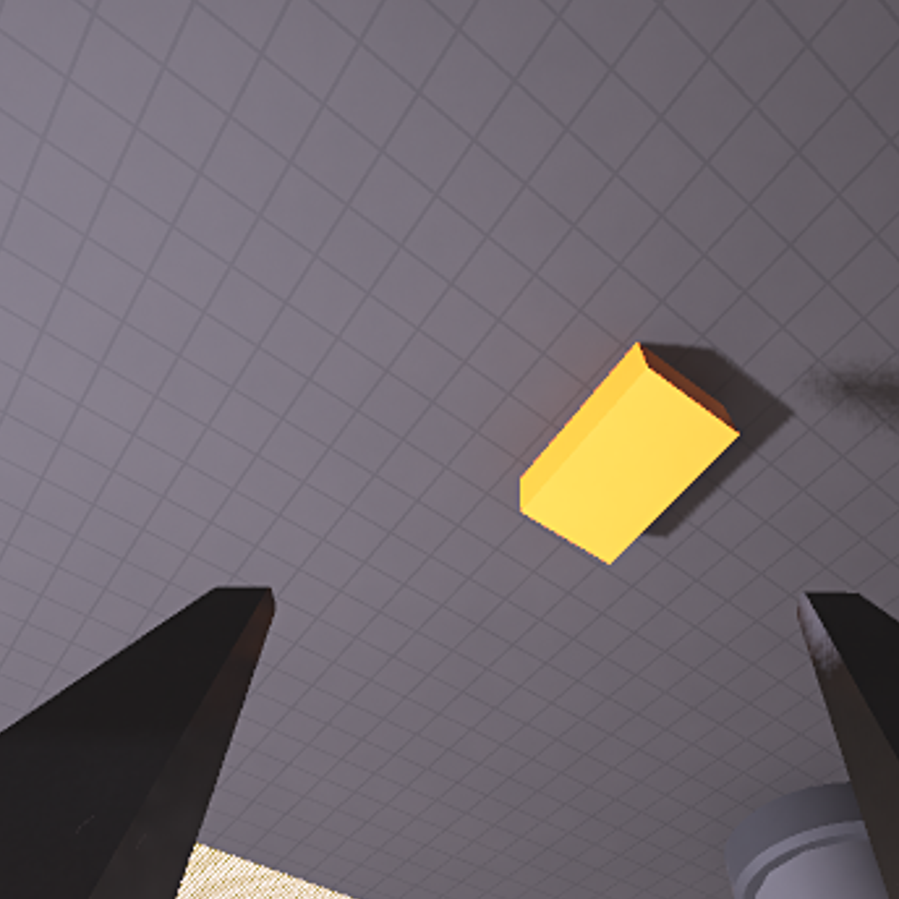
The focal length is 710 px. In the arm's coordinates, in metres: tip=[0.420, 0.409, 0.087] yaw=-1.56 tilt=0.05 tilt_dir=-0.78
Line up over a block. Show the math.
Block: pixel (625, 456)
Going straight down, the gripper lands at: (524, 338)
Error right in the picture ≈ 0.026 m
Error up in the picture ≈ -0.026 m
Picture right, in the arm's axes = (cos(yaw), sin(yaw)) = (cos(-1.56), sin(-1.56)) = (0.011, -1.000)
Picture up, in the arm's axes = (-sin(yaw), cos(yaw)) = (1.000, 0.011)
Move = error right × picture right + error up × picture up = 0.026 × (0.011, -1.000) + (-0.026) × (1.000, 0.011) = (-0.026, -0.026) m
New position = tip + move = (0.420, 0.409) + (-0.026, -0.026) = (0.394, 0.383) m
Distance to move = √((-0.026)² + (-0.026)²) = 0.037 m
Lined up before the move (within 0.02 m)? 0.037 ≥ 0.02, so no
